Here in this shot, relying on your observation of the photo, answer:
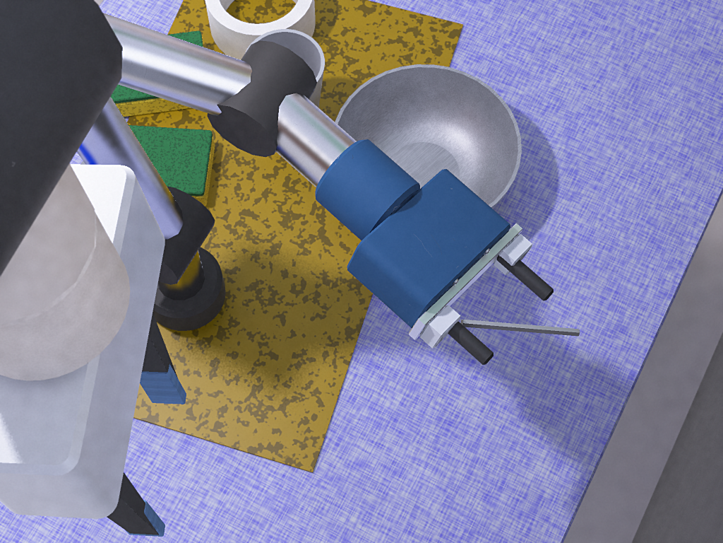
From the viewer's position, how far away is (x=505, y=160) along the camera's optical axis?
1.069 m

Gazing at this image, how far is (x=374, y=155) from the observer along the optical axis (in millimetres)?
782

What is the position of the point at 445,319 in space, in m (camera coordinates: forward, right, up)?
(0.753, 0.052, -0.029)

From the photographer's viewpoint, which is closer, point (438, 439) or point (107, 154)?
point (107, 154)

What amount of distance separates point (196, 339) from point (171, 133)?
190 millimetres

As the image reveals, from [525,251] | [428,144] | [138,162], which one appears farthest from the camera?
[428,144]

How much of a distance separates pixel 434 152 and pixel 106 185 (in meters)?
0.641

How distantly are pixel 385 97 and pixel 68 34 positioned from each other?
0.761 meters

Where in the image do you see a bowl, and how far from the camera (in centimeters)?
(438, 126), 110.9 centimeters

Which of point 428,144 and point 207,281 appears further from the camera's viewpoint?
point 428,144

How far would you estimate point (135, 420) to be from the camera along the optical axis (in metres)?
1.001

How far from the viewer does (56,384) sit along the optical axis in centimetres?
44.8

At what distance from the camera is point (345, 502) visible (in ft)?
3.190

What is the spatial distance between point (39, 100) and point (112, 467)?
0.181m

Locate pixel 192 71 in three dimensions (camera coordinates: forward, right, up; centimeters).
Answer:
(77.2, -10.6, 12.6)

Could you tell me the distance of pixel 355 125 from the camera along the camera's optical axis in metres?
1.085

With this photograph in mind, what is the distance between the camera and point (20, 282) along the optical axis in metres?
0.388

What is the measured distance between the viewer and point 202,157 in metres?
1.074
